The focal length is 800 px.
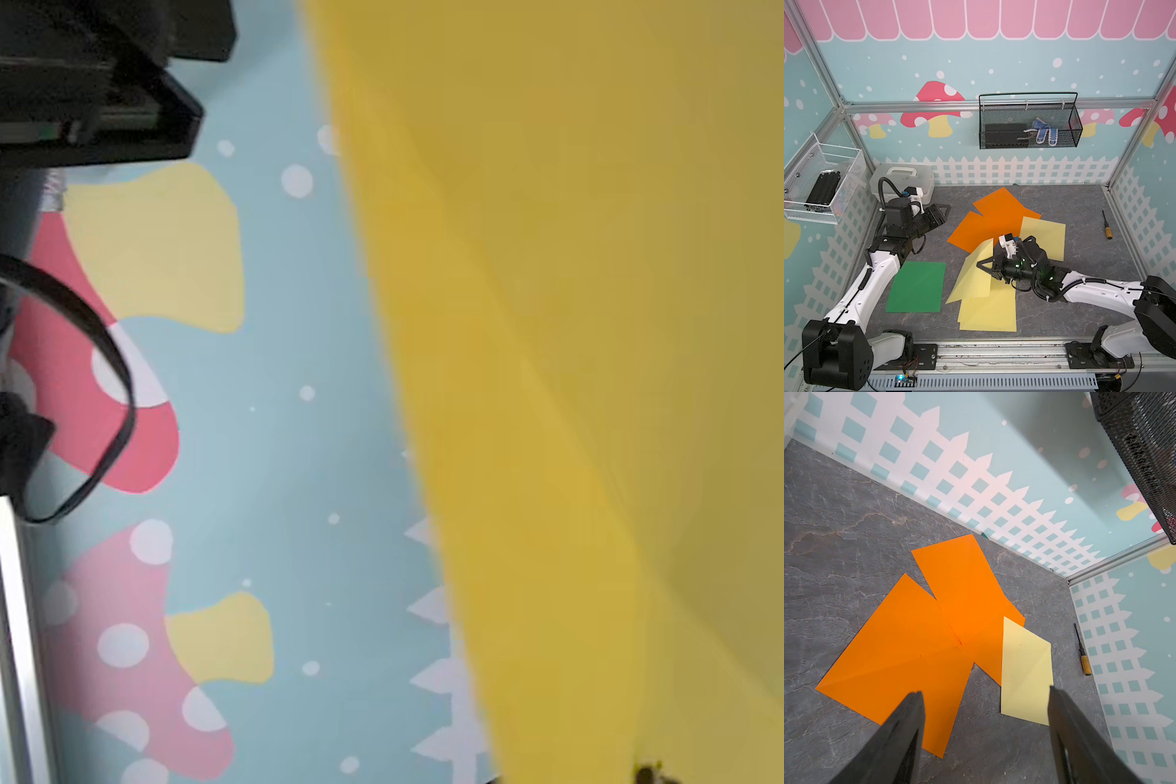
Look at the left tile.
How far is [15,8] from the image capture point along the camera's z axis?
0.678 feet

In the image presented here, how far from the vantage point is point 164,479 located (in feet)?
2.069

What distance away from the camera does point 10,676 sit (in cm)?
62.2

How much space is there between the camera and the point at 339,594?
65.7 centimetres

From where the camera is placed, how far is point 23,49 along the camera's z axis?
0.646ft

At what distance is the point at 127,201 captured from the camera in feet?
1.952

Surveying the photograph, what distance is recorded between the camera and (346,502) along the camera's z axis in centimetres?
64.2

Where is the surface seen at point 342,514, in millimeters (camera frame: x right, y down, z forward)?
(-29, 87, 645)

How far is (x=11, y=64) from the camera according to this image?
19.3cm

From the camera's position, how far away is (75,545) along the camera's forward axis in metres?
0.636
